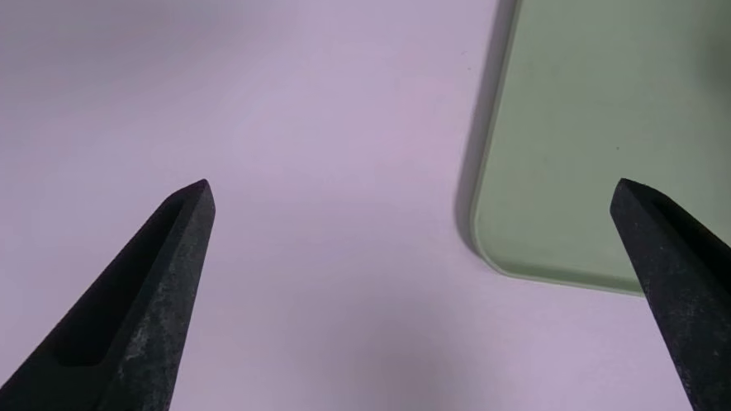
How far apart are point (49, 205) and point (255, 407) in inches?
6.24

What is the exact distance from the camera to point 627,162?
1.072 feet

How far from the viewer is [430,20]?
0.972 ft

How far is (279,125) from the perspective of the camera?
0.954 ft

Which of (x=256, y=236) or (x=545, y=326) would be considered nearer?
(x=256, y=236)

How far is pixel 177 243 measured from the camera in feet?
0.320

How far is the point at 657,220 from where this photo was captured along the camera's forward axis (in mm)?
105

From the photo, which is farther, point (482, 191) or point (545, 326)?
point (545, 326)

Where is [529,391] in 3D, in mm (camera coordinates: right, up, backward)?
(106, -120, -340)

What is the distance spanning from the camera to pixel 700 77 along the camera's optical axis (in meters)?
0.327

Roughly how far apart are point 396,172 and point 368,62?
63 millimetres

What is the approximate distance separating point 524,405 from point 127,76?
30.6 cm

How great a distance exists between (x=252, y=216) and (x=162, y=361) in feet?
0.683

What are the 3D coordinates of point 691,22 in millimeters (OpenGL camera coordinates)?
(198, 111, -320)

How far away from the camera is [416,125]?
0.996ft

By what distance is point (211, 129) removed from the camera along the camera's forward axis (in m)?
0.285

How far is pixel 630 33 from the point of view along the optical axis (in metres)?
0.315

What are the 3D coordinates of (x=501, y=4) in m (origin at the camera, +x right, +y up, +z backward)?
(0.077, 0.114, -0.302)

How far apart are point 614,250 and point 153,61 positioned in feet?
0.957

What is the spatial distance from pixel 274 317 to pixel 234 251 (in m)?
0.045

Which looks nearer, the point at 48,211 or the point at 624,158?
the point at 48,211
